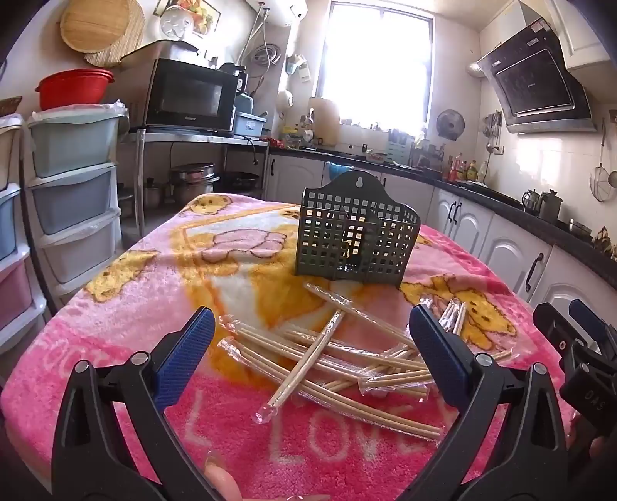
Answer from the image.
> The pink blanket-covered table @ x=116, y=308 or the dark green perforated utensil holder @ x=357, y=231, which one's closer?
The pink blanket-covered table
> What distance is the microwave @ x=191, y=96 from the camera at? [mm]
687 millimeters
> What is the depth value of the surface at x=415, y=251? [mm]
533 millimeters
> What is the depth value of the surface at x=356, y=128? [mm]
2017 millimeters
